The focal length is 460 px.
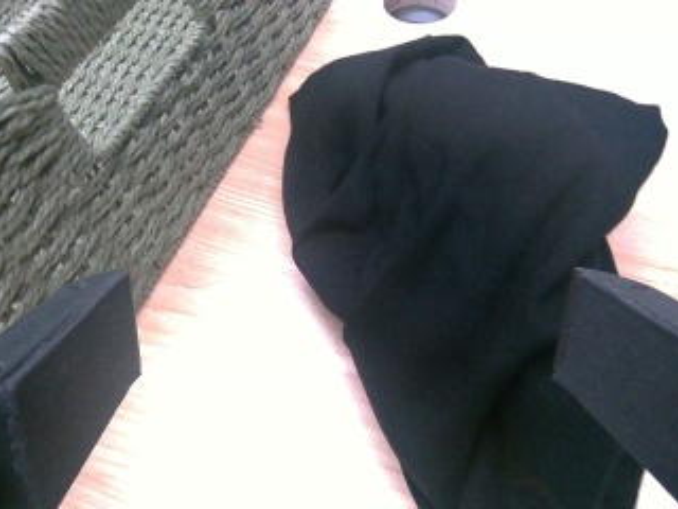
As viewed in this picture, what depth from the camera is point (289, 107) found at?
0.268m

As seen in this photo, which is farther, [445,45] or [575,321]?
[445,45]

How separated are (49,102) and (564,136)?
0.158 meters

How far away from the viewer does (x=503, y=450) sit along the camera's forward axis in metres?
0.141

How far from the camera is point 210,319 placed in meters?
0.205

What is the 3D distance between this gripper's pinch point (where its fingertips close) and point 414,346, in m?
0.051

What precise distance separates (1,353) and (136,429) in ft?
0.466

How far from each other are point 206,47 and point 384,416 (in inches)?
6.69

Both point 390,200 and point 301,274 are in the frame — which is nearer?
point 390,200

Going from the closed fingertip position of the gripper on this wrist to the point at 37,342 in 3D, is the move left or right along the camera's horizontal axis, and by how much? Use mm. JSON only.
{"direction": "left", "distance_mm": 43}

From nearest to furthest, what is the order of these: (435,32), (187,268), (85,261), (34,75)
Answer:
1. (34,75)
2. (85,261)
3. (187,268)
4. (435,32)

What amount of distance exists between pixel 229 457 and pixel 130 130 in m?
0.132

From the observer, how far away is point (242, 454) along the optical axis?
177 mm

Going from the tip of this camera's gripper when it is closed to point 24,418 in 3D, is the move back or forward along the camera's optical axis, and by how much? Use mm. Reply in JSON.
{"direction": "back", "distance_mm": 57}

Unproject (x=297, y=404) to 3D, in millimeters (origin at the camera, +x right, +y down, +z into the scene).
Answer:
(-17, 61, 187)

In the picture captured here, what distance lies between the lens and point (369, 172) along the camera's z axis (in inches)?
7.33

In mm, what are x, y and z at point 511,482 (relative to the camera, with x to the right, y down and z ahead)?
(51, 67, 139)

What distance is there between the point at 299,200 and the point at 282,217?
0.020 metres

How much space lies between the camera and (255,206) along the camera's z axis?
9.30 inches

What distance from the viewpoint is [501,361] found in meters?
0.134

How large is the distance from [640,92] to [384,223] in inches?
7.60

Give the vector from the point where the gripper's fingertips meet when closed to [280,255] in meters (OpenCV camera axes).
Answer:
(-0.029, -0.006, 0.108)

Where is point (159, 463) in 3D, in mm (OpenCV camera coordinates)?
(-70, 82, 176)

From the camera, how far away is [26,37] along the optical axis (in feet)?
0.403

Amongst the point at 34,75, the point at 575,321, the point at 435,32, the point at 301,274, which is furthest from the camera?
the point at 435,32

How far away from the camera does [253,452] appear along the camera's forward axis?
17.8 centimetres

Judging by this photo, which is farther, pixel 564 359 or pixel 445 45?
pixel 445 45
